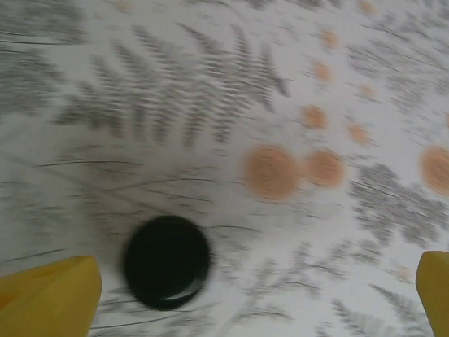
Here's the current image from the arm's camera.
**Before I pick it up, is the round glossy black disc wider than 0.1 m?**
no

